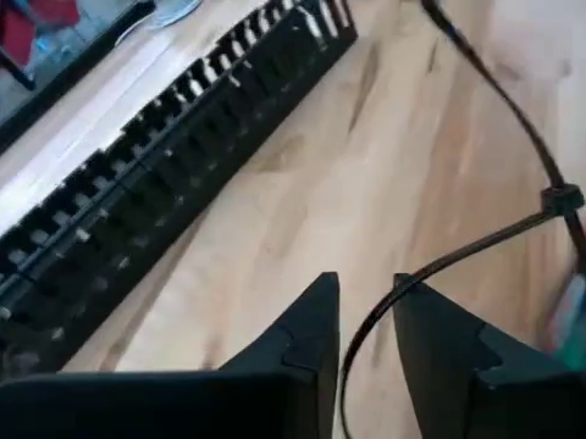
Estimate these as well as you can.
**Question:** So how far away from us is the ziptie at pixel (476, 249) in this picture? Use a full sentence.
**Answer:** The ziptie at pixel (476, 249) lies at roughly 5.8 inches from the camera.

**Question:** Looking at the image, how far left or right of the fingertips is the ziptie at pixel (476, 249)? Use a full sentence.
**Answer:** The horizontal offset in the image from the tool tip to the ziptie at pixel (476, 249) is 1.7 inches to the right.

